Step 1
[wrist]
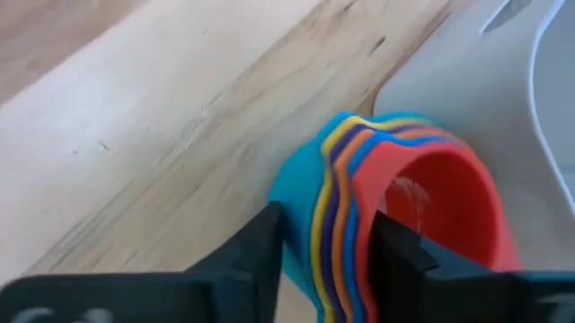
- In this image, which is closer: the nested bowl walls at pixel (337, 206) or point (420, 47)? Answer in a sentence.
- Checking the nested bowl walls at pixel (337, 206) against point (420, 47), the one with less depth is the nested bowl walls at pixel (337, 206).
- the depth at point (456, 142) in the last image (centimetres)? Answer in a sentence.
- In camera coordinates, point (456, 142) in the last image has a depth of 8.8cm.
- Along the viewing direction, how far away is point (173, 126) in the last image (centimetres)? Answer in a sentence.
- Measured from the camera, point (173, 126) in the last image is 9.2cm away.
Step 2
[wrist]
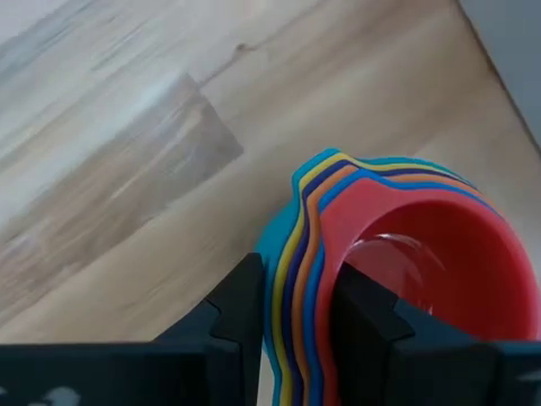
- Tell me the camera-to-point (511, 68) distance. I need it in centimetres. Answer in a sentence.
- The distance between the lens and point (511, 68) is 15.1cm.
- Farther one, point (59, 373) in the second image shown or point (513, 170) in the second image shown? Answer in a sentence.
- Of the pair point (59, 373) in the second image shown and point (513, 170) in the second image shown, the one farther out is point (513, 170) in the second image shown.
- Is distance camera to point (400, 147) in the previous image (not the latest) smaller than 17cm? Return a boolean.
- true
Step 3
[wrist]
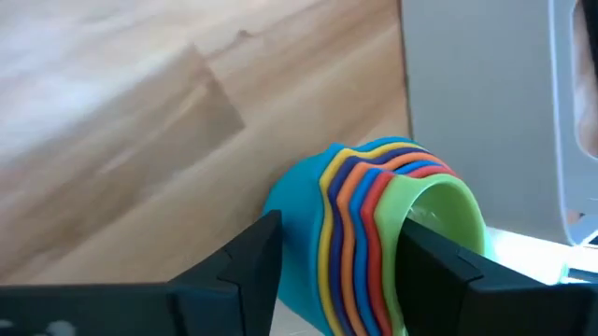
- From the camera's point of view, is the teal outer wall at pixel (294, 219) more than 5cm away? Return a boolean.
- true
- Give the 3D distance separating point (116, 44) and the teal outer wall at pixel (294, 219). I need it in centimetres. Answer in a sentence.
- Measured in 3D, the distance from point (116, 44) to the teal outer wall at pixel (294, 219) is 7.6cm.
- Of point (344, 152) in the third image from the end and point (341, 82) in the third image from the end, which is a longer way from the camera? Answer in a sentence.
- Between point (344, 152) in the third image from the end and point (341, 82) in the third image from the end, the object deeper in the scene is point (341, 82) in the third image from the end.
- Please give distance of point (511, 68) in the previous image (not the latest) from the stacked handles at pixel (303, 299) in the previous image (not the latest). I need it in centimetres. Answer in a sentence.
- From point (511, 68) in the previous image (not the latest) to the stacked handles at pixel (303, 299) in the previous image (not the latest) it is 13.4cm.
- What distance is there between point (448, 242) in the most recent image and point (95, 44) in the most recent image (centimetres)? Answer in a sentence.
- The 3D distance between point (448, 242) in the most recent image and point (95, 44) in the most recent image comes to 11.3cm.
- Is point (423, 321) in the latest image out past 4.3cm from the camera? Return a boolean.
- true
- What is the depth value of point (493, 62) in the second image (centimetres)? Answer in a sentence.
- The estimated depth of point (493, 62) in the second image from the camera is 15.5cm.
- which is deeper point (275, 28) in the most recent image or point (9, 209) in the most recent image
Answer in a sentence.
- Looking at point (275, 28) in the most recent image and point (9, 209) in the most recent image, the one further back is point (275, 28) in the most recent image.
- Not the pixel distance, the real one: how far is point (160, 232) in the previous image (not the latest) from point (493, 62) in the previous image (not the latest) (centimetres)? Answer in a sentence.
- The direct distance between point (160, 232) in the previous image (not the latest) and point (493, 62) in the previous image (not the latest) works out to 15.4cm.
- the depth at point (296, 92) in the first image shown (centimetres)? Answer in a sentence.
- Seen from the camera, point (296, 92) in the first image shown lies at a depth of 10.2cm.
